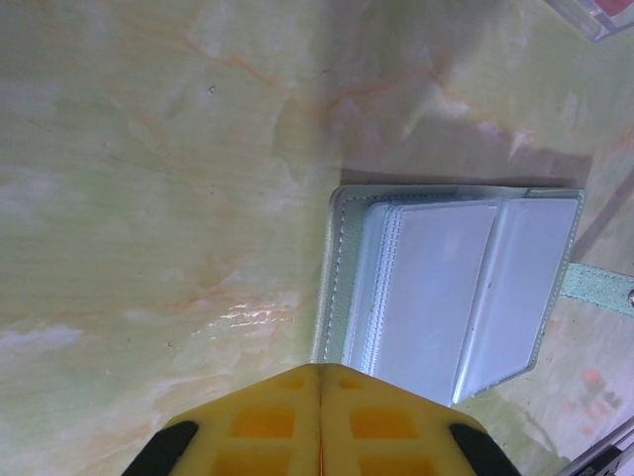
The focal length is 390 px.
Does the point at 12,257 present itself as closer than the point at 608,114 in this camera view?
Yes

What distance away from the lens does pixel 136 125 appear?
0.080 metres

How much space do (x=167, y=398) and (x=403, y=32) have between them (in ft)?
0.396

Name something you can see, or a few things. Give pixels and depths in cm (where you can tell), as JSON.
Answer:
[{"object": "clear tray", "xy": [594, 15]}, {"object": "card holder", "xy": [446, 288], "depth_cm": 14.2}]

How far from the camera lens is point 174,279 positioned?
0.095m

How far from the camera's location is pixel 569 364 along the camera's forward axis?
275 mm

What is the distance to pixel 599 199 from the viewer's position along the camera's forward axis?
0.221 metres

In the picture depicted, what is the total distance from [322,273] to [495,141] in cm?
8.8

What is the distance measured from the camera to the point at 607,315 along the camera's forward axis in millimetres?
292

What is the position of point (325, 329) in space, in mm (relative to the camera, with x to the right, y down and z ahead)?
(3, 28, 121)

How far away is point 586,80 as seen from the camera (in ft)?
0.573

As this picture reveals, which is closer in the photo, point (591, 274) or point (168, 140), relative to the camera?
point (168, 140)

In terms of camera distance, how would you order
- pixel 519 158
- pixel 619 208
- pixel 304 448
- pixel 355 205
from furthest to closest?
pixel 619 208 > pixel 519 158 > pixel 355 205 > pixel 304 448

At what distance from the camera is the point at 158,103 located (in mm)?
81

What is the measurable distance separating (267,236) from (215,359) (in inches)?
1.47

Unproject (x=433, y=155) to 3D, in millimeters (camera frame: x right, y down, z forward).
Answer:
(40, -28, 133)

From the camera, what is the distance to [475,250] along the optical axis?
146mm

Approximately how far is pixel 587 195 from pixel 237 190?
203 millimetres
